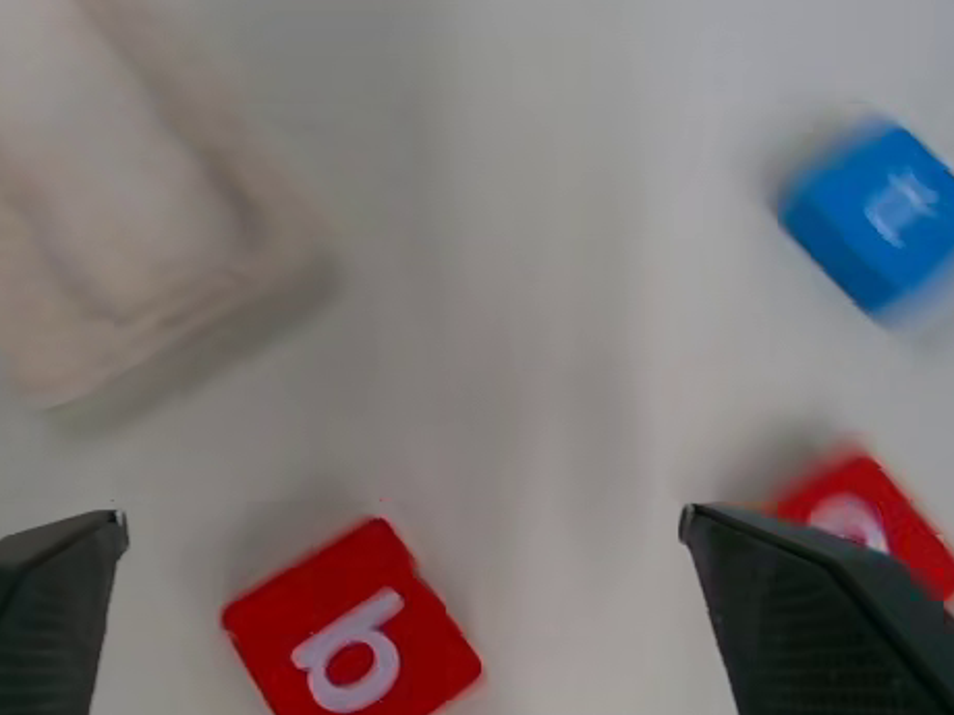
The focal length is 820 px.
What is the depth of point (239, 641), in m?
0.136
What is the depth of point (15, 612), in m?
0.071
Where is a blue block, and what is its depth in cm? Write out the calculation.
Position in the image: (880, 210)
Edges: (824, 269), (939, 161)
Apparent span = sqrt((939 - 824)^2 + (269 - 161)^2) = 158 px
Real span: about 3.4 cm
Distance from the camera = focal length * real span / apparent span = 820 * 3.4 / 158 = 17.6 cm
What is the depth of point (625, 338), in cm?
17.7
